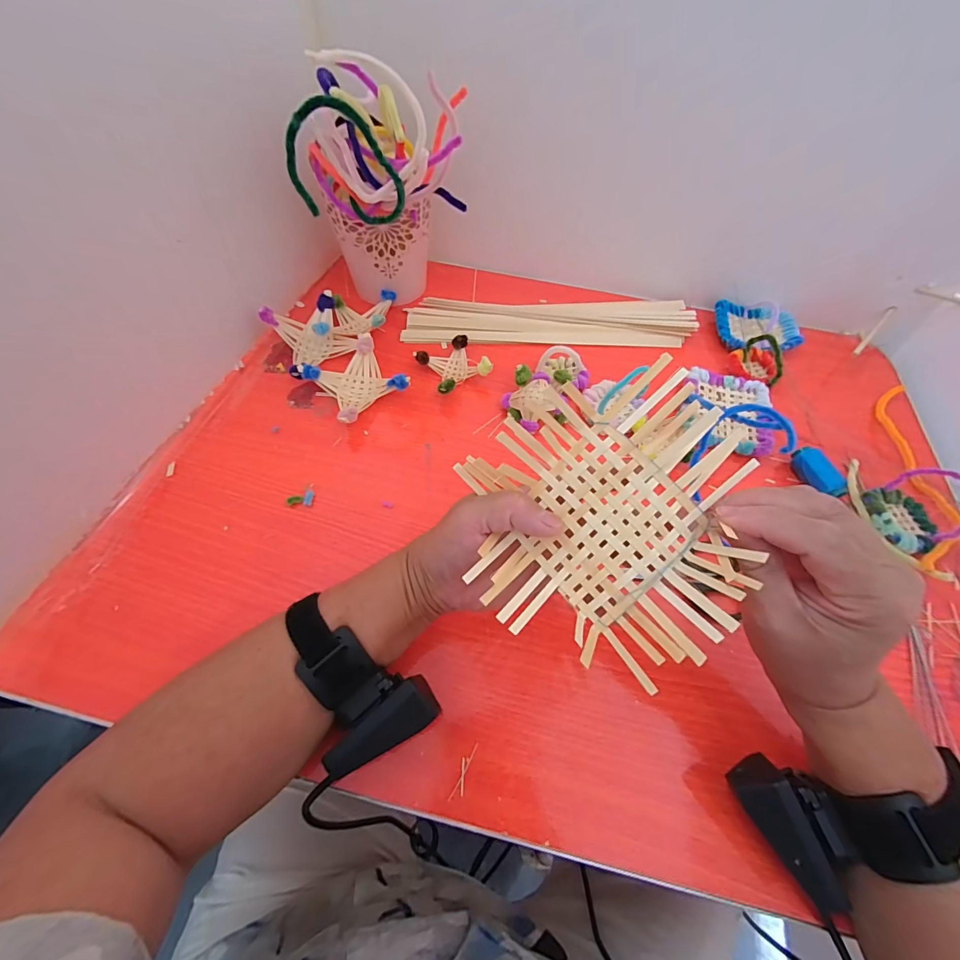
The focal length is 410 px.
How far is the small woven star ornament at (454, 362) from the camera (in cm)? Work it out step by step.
Opposite edges: (437, 390), (492, 364)
Actual span: about 6.9 cm
Span in pixels = sqrt((492 - 437)^2 + (390 - 364)^2) = 61 px
Distance = focal length * actual span / span in pixels = 410 * 6.9 / 61 = 46.4 cm
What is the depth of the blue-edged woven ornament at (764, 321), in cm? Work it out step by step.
Opposite edges: (715, 325), (798, 326)
Actual span: about 10.6 cm
Span in pixels = sqrt((798 - 715)^2 + (326 - 325)^2) = 83 px
Distance = focal length * actual span / span in pixels = 410 * 10.6 / 83 = 52.4 cm
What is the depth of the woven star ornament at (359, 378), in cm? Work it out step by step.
Opposite edges: (301, 379), (370, 335)
Actual span: about 8.8 cm
Span in pixels = sqrt((370 - 301)^2 + (379 - 335)^2) = 82 px
Distance = focal length * actual span / span in pixels = 410 * 8.8 / 82 = 44.0 cm
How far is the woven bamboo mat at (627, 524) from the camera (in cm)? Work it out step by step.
Opposite edges: (657, 361), (655, 693)
Actual span: about 18.1 cm
Span in pixels = sqrt((657 - 655)^2 + (693 - 361)^2) = 332 px
Distance = focal length * actual span / span in pixels = 410 * 18.1 / 332 = 22.4 cm
